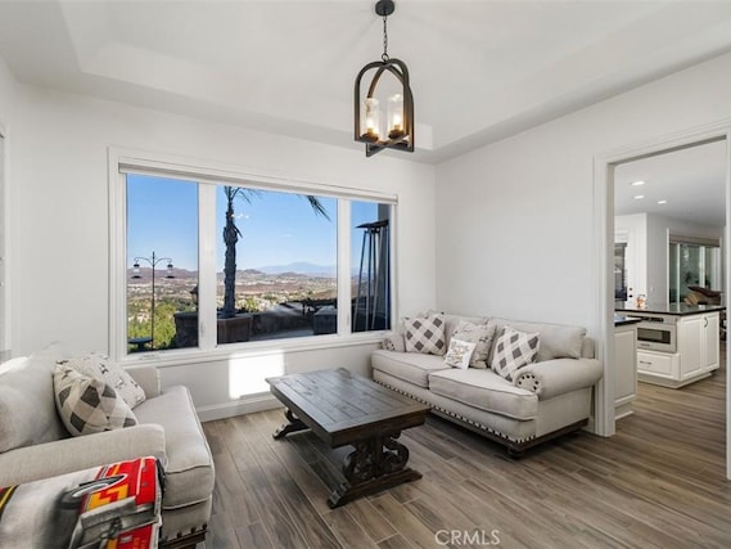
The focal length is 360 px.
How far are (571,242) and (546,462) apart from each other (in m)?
1.90

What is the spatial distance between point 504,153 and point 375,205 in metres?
1.55

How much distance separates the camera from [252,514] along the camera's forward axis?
2052mm

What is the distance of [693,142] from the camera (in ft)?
8.83

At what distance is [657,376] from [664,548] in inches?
136

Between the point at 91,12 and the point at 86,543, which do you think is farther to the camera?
the point at 91,12

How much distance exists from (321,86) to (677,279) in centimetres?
910

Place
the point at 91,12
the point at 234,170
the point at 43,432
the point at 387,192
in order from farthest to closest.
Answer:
1. the point at 387,192
2. the point at 234,170
3. the point at 91,12
4. the point at 43,432

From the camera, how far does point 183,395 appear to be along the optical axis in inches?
102

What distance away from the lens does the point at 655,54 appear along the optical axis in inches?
100

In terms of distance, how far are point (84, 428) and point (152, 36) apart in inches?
105

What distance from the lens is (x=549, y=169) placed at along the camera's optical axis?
3607 mm

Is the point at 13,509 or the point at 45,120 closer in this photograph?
the point at 13,509

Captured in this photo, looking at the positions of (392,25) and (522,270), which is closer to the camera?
(392,25)

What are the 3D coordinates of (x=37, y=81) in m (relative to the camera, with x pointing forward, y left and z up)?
(2.62, 2.47, 1.45)

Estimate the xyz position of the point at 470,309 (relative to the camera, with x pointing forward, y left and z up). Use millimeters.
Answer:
(4442, -1263, -420)

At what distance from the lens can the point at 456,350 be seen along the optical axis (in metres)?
3.60

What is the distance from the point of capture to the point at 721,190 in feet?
19.4

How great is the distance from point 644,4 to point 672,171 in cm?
334

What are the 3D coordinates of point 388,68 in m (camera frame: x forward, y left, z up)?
(2.20, -0.14, 1.24)

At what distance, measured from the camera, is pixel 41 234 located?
2.71 m

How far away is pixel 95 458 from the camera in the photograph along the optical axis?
1423 millimetres

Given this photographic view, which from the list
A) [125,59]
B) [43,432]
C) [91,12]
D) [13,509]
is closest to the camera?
[13,509]
